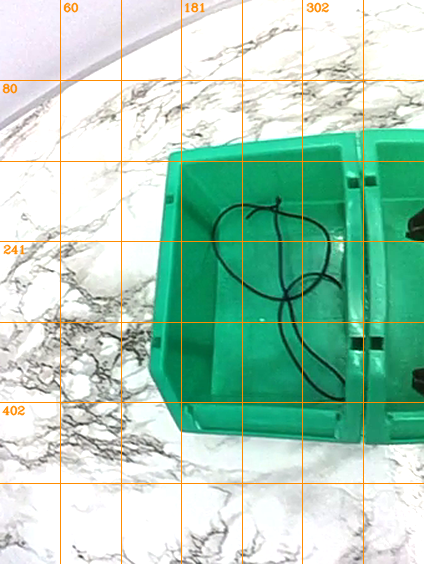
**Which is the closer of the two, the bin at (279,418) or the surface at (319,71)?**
the bin at (279,418)

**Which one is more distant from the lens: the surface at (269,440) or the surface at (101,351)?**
the surface at (101,351)

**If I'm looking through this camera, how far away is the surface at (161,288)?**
approx. 9.9 inches

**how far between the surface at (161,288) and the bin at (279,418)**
approx. 4.1 inches

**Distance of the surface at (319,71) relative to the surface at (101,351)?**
approx. 12.1 inches

